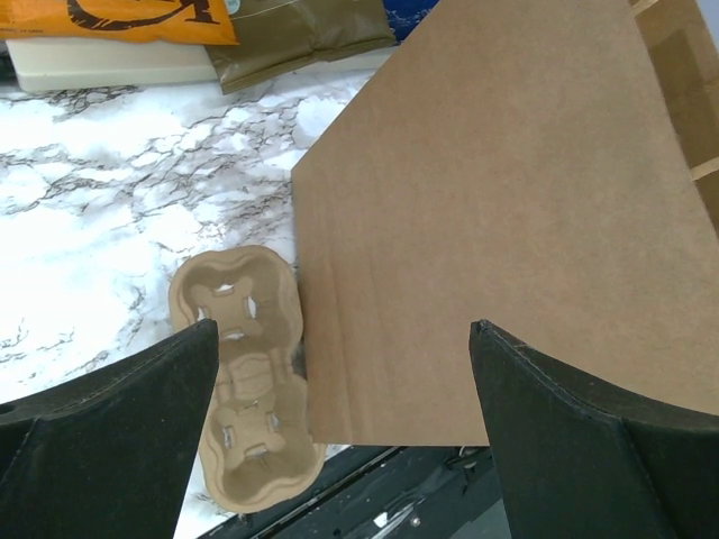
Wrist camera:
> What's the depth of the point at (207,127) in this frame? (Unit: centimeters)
40.0 centimeters.
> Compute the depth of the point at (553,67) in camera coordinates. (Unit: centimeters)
19.4 centimeters.
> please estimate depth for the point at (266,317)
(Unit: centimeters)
40.0 centimeters.
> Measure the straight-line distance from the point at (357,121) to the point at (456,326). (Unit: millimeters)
177 millimeters.
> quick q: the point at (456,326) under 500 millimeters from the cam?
Yes.
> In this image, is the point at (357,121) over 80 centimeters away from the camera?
No.
